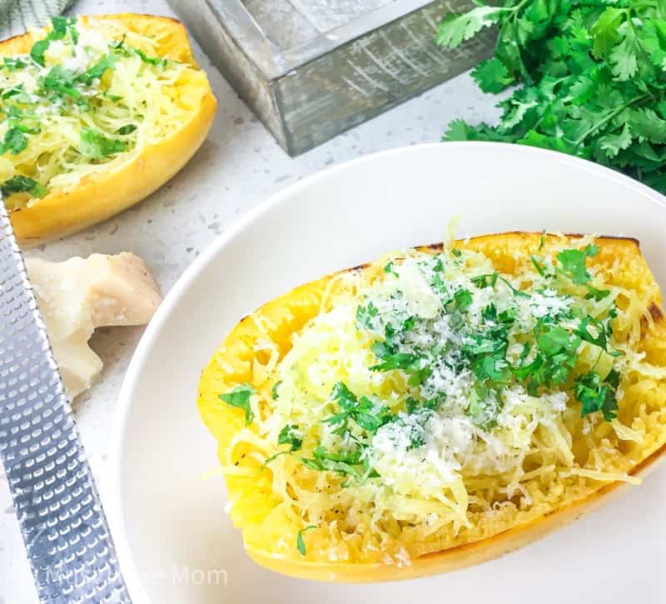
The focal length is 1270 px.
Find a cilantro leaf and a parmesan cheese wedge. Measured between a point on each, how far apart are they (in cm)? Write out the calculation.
Cilantro leaf: pixel (465, 25), depth ≈ 62.7 cm
Parmesan cheese wedge: pixel (89, 306), depth ≈ 58.9 cm
Difference in the image plane ≈ 22.6 cm
Depth difference = 62.7 - 58.9 = 3.8 cm
Straight-line distance = √(difference in the image plane² + depth difference²) = √(22.6² + 3.8²) = 22.9 cm
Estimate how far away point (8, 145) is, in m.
0.618
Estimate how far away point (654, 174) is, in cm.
60.4
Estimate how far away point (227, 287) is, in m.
0.561
